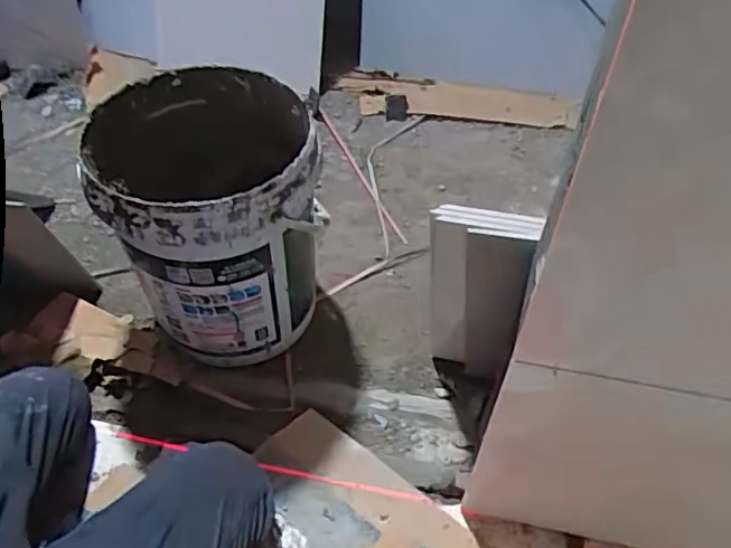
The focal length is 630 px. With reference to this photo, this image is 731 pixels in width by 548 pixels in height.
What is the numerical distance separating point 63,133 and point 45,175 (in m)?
0.162

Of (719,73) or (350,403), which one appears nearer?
(719,73)

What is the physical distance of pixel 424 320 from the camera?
1.031 metres

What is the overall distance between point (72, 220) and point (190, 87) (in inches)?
18.52

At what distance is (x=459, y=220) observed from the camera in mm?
673

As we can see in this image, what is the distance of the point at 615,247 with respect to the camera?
2.301 ft

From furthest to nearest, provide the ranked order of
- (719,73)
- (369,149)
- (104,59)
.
1. (104,59)
2. (369,149)
3. (719,73)

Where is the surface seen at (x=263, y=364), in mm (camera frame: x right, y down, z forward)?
(-160, 141, 981)

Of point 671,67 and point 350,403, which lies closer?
point 671,67

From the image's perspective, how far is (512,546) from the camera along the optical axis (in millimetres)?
810

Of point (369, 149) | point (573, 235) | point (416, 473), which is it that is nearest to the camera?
point (573, 235)

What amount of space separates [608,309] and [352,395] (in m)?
0.390

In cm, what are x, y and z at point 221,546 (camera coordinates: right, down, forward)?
(-15.3, 28.8, 66.2)

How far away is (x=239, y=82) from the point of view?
0.897m

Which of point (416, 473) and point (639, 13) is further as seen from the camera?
point (416, 473)

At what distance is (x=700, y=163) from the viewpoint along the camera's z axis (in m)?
0.602

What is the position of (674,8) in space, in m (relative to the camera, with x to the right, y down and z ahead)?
(0.208, -0.179, 0.421)

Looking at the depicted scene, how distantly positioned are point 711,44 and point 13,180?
128.2cm

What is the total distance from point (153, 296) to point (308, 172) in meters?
0.301

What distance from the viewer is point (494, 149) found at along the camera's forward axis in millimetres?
1277

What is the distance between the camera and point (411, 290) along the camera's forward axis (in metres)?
1.079

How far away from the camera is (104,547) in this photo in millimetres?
618

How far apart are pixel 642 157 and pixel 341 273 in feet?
1.979
